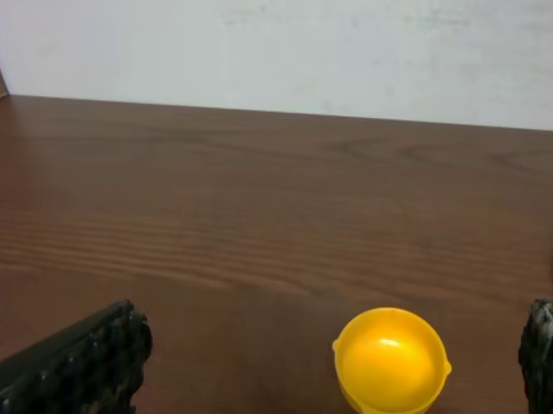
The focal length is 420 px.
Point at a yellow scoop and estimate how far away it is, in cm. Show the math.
Position in the image: (393, 367)
Opposite edges: (335, 360), (447, 360)
Apparent size = 447 - 335 = 112 px
Physical size: about 6.5 cm
Distance from the camera = focal length * physical size / apparent size = 420 * 6.5 / 112 = 24.4 cm
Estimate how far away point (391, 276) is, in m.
0.34
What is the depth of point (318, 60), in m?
0.57
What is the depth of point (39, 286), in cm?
31.3
